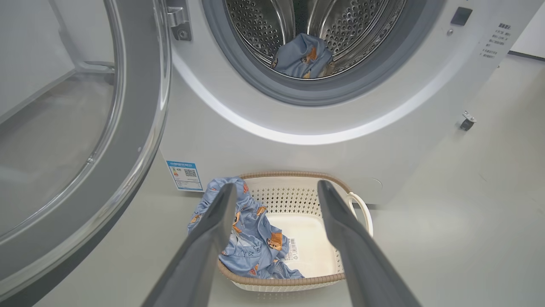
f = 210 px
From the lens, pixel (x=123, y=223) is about 49 cm away.
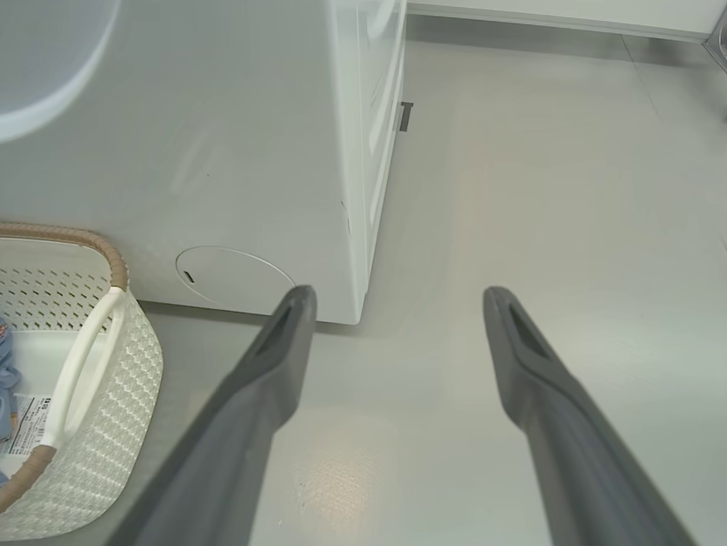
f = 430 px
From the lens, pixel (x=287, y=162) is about 27 cm away.
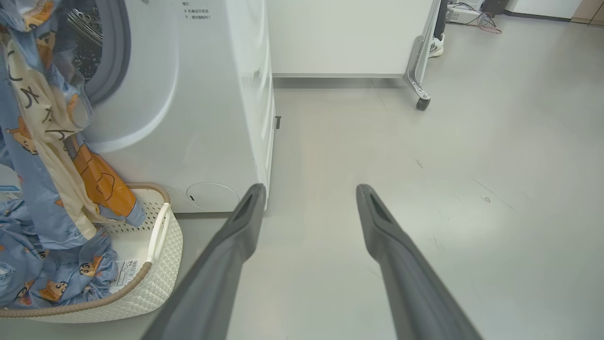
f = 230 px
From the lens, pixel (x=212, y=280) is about 6 cm away.
